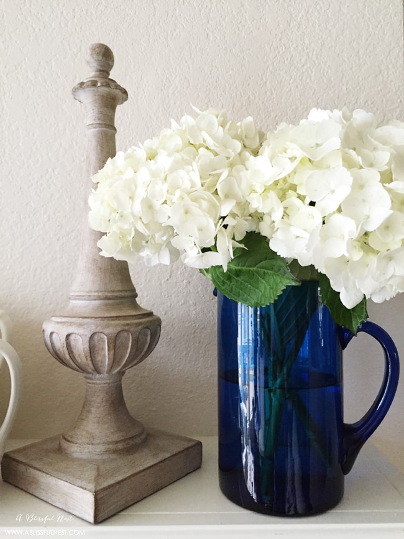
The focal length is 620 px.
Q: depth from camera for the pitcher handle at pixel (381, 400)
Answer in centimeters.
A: I'd estimate 62.0 cm.
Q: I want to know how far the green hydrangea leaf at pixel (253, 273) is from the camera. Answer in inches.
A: The green hydrangea leaf at pixel (253, 273) sits about 21.8 in away.
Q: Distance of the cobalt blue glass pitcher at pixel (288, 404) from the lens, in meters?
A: Looks like 0.587 m.
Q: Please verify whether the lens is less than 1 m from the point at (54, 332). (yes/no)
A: yes
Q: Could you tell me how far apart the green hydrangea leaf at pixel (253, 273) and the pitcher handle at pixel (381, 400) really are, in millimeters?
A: 197 mm
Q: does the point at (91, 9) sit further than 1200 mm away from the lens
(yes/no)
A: no
